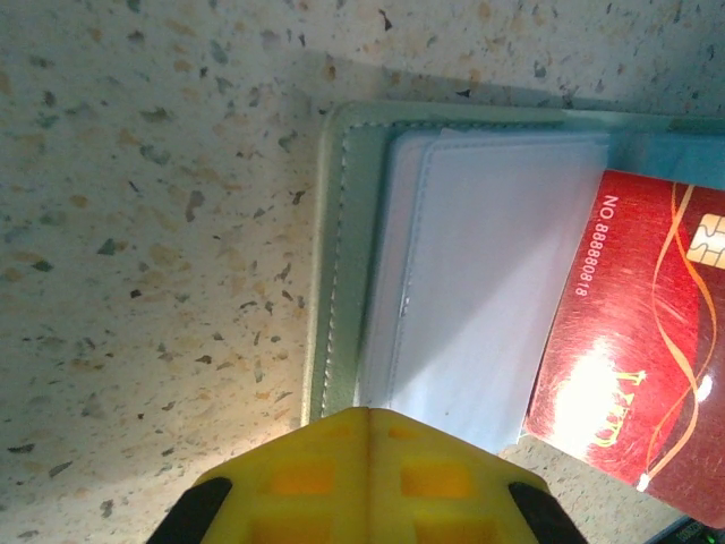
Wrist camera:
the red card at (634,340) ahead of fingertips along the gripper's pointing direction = 0.021 metres
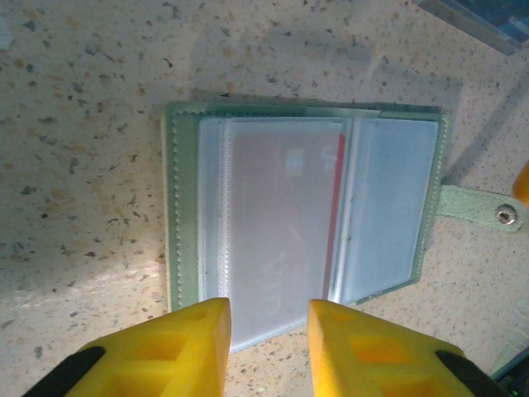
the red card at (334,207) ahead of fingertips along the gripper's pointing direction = 0.058 metres
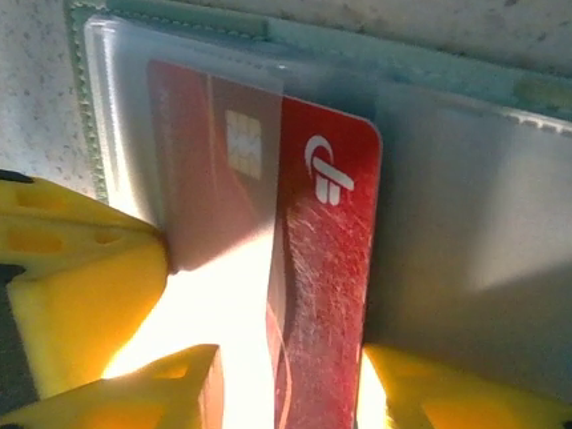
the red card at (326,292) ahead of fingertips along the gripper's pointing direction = 0.007 metres
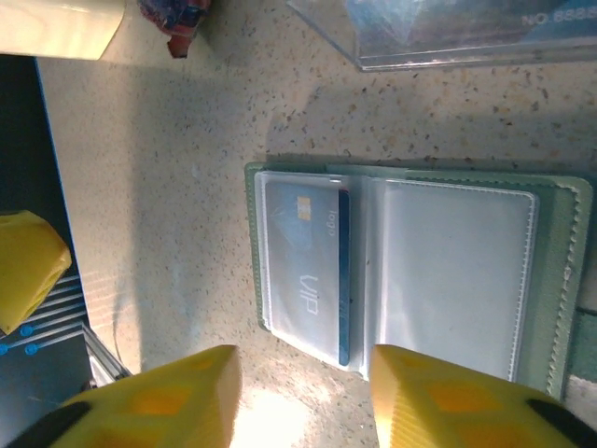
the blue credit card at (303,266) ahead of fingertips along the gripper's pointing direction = 0.086 metres
